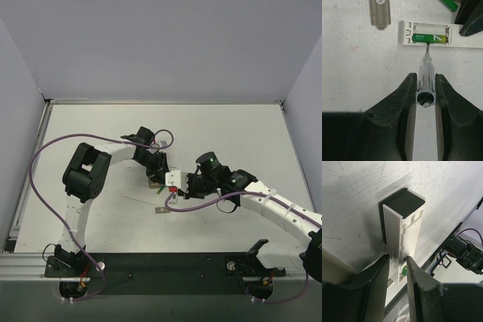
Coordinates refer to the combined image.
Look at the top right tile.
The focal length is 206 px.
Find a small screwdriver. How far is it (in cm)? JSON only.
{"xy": [426, 69], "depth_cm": 14.4}
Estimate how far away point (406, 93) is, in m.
0.103
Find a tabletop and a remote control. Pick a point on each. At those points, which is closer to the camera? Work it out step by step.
Tabletop: pixel (326, 74), depth ≈ 24.1 cm
Remote control: pixel (472, 39), depth ≈ 27.0 cm
Depths: 24.1 < 27.0
Closer: tabletop
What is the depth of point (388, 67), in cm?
26.3
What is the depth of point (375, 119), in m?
0.070
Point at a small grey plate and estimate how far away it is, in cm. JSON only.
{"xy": [378, 1], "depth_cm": 24.7}
